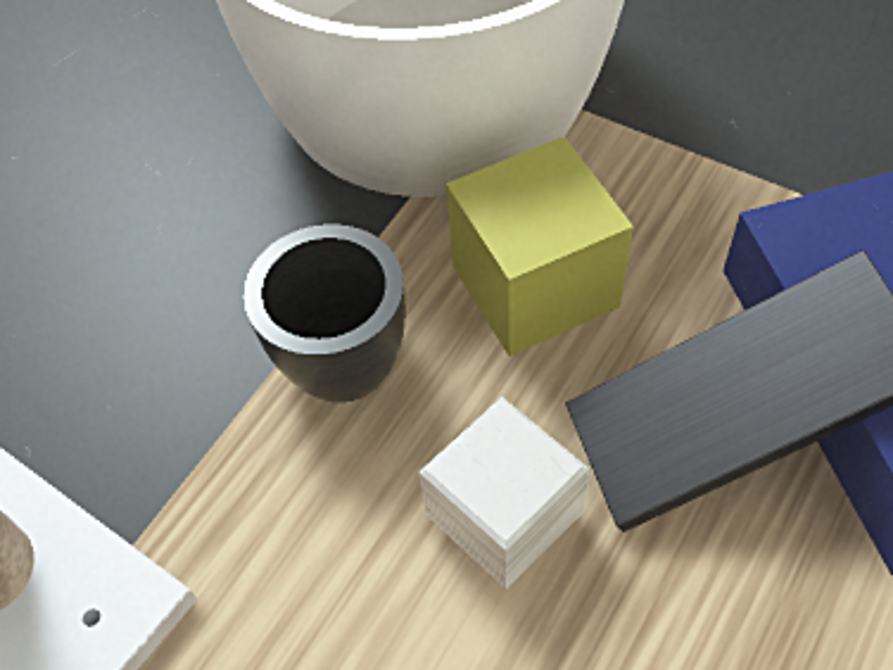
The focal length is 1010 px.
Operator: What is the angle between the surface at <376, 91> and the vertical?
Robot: 4 degrees
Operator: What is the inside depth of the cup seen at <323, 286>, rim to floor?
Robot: 3.7 cm
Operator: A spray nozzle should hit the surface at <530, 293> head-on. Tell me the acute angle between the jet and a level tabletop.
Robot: 0 degrees
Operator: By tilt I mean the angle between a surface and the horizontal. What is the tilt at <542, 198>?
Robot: 0 degrees
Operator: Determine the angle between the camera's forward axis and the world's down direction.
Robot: 34 degrees
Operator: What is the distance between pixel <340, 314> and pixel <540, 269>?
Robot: 7.1 cm
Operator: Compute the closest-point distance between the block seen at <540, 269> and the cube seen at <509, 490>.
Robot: 3.2 cm
